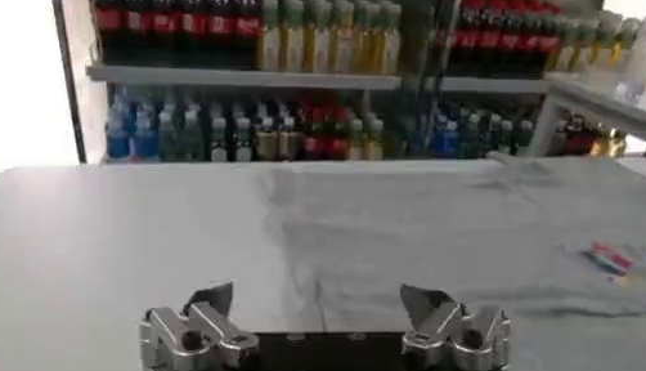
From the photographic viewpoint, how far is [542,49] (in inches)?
56.41

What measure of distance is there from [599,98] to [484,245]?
924 millimetres

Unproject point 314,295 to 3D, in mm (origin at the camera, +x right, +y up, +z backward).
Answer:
(-7, -85, -326)

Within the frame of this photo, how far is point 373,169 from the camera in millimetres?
543

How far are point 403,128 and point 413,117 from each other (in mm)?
64

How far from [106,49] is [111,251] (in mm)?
964

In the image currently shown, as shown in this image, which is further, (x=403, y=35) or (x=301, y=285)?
(x=403, y=35)

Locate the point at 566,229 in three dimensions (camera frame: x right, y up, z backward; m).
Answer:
(0.255, -0.047, -0.462)

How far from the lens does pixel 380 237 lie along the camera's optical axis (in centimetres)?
40.8

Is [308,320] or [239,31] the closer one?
[308,320]

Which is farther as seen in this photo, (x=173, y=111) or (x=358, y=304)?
(x=173, y=111)

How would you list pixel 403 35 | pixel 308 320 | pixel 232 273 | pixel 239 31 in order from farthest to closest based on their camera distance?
pixel 403 35 → pixel 239 31 → pixel 232 273 → pixel 308 320

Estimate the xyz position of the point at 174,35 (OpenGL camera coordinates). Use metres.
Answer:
(-0.403, 0.405, -1.121)

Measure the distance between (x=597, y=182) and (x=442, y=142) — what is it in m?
0.874

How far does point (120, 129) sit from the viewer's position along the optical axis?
1187mm

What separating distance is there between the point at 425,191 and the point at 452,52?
99.8 centimetres

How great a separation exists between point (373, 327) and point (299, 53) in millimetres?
1040

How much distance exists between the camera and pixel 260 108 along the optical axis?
1.360m

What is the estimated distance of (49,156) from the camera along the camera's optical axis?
174.0cm

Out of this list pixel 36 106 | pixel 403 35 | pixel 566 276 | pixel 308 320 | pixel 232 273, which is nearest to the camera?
pixel 308 320

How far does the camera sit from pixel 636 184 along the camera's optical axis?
0.594m

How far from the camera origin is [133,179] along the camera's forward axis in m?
0.450

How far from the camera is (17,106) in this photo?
1.624 meters
